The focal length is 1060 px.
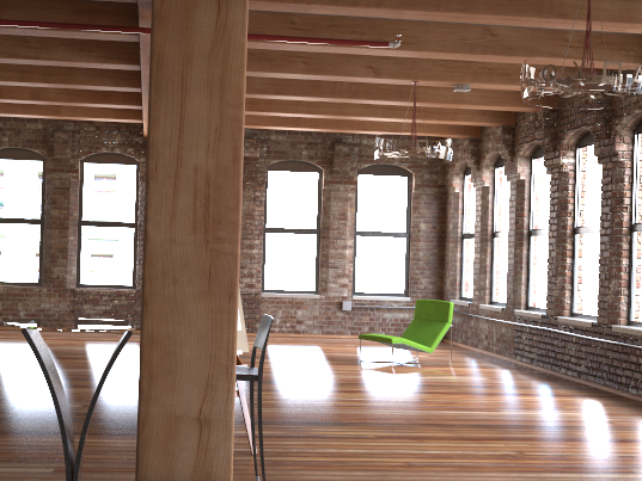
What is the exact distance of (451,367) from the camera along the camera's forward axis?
13000mm

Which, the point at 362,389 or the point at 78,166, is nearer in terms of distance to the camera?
the point at 362,389

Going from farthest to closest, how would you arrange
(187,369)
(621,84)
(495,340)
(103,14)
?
(495,340) → (103,14) → (621,84) → (187,369)

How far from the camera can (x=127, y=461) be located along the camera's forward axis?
21.0 ft

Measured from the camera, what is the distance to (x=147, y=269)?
3.17m

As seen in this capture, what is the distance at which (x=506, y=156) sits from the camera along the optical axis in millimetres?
14199

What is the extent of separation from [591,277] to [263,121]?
17.4 ft

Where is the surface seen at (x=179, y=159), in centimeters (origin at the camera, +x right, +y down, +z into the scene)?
(-43, -25, 318)

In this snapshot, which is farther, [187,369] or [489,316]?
[489,316]

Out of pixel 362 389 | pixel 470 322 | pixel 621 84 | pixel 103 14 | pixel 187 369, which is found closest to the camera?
pixel 187 369

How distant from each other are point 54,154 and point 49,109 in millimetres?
1850

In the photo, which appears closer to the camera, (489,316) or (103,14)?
(103,14)

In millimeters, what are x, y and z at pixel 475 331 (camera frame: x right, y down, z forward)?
(2251, 1330, 15602)

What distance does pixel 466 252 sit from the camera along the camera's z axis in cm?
1669

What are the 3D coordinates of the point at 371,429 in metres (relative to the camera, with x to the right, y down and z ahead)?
(0.38, 1.42, 8.00)

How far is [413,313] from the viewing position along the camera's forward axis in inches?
682

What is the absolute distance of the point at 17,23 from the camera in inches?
322

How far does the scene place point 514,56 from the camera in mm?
9498

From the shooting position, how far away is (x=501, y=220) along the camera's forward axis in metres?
15.2

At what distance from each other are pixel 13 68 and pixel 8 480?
6.94 meters

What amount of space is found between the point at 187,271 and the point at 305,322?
13896 millimetres

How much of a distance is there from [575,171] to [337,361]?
3671 mm

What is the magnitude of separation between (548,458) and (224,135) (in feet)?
15.1
